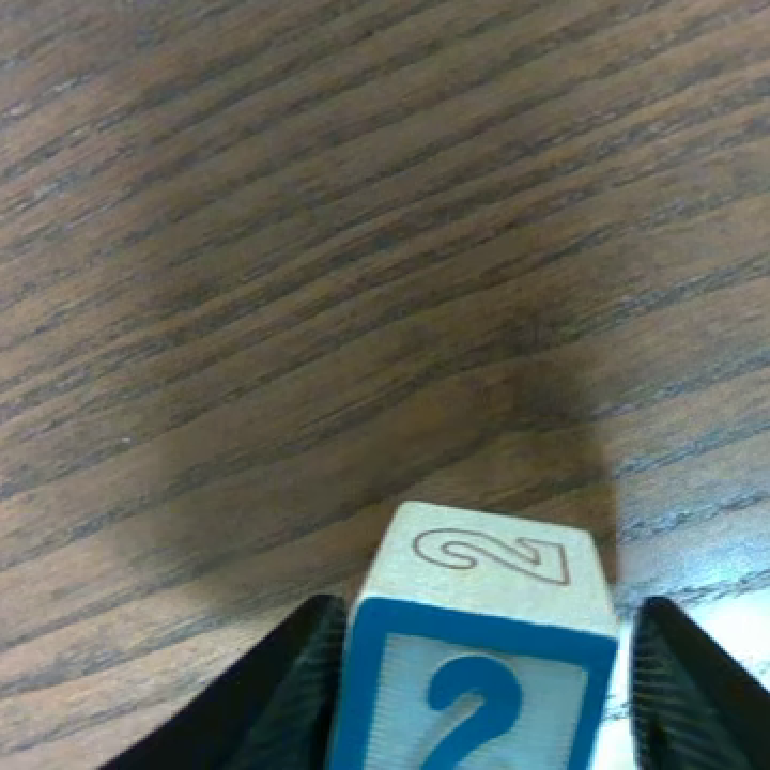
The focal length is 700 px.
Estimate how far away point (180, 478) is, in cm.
10.5
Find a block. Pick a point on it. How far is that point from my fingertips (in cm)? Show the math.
Where the fingertips would meet: pixel (476, 632), depth ≈ 9.5 cm
Block: pixel (482, 638), depth ≈ 7.4 cm
Ahead = object depth - fingertip depth = 7.4 - 9.5 = -2.1 cm
Right of the fingertips ≈ 0.1 cm
Down from the fingertips ≈ -0.7 cm
Straight-line distance = √(ahead² + right² + down²) = √((-2.1)² + 0.1² + (-0.7)²) = 2.2 cm
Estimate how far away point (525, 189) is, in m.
0.096
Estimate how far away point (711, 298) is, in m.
0.098
